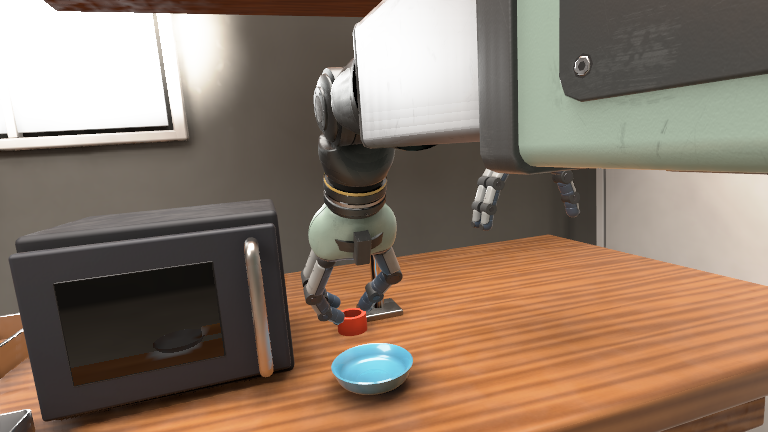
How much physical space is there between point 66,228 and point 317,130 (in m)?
1.119

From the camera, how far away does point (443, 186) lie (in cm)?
172.3

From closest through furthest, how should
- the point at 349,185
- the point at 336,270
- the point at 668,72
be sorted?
the point at 668,72 → the point at 349,185 → the point at 336,270

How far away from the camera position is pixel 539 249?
43.01 inches

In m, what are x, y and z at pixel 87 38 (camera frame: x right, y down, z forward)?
(-0.933, -0.558, 1.290)

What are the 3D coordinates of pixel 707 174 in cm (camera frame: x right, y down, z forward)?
(98.3, -12.6, 124.6)

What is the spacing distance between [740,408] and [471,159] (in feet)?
4.093

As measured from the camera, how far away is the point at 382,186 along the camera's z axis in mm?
371

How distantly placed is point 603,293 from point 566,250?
1.081 feet

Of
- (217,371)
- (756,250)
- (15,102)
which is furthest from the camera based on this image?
(15,102)

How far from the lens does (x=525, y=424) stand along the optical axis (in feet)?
1.346

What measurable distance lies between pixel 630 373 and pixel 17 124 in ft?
5.535

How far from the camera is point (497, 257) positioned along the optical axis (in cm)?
104.5

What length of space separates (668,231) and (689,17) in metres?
1.612

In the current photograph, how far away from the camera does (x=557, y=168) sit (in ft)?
0.366

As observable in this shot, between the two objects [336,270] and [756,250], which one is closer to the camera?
[336,270]

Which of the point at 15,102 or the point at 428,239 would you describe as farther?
the point at 428,239

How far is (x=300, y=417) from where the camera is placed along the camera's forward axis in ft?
1.477

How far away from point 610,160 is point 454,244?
1711 millimetres

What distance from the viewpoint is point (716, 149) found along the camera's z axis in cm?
6.4

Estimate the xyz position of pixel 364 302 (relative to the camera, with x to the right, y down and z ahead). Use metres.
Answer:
(-0.023, 0.102, 0.485)

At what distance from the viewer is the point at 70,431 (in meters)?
0.457

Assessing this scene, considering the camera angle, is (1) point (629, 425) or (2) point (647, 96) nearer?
(2) point (647, 96)
